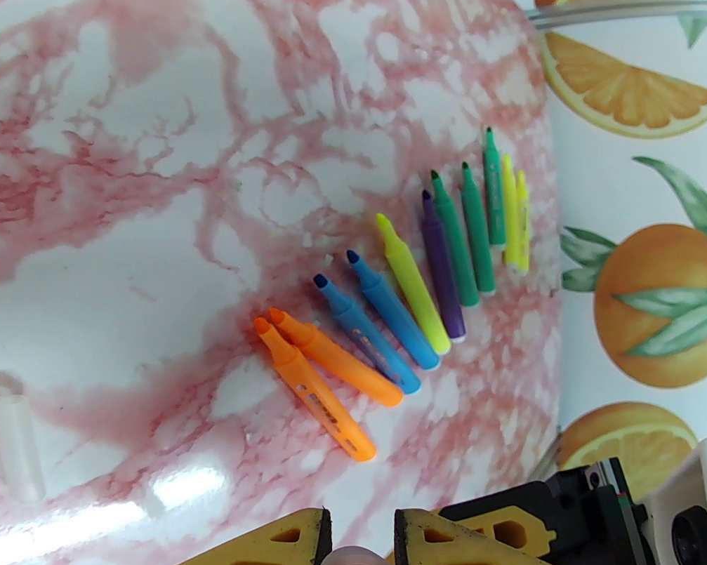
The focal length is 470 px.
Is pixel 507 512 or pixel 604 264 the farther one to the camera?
pixel 604 264

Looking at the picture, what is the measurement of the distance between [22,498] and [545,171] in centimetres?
69.3

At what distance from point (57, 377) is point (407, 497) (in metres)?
0.272

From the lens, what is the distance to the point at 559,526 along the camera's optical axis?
0.125 m

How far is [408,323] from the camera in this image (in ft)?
0.998

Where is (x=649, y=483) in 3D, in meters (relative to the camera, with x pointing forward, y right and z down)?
(0.653, 0.521, 0.350)

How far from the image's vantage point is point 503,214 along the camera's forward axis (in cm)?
44.7

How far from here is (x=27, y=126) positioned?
0.131 m

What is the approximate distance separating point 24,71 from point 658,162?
786mm

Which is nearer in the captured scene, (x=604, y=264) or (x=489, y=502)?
(x=489, y=502)

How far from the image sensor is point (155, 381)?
177 mm

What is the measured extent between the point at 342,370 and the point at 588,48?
726 mm

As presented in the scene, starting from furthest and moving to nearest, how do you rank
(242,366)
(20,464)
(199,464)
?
(242,366), (199,464), (20,464)

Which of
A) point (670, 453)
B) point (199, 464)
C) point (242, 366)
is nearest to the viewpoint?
point (199, 464)

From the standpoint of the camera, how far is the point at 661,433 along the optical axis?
2.101ft

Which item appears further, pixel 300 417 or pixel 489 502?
pixel 300 417

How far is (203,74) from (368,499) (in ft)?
0.884

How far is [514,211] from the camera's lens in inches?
18.50

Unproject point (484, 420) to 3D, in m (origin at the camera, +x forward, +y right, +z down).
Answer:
(0.447, 0.130, 0.136)

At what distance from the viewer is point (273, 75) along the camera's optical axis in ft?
0.745

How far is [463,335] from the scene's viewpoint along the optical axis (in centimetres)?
36.7

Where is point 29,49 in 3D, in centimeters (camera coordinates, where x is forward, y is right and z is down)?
(12.5, -12.1, -8.7)

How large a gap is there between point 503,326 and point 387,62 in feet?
0.975
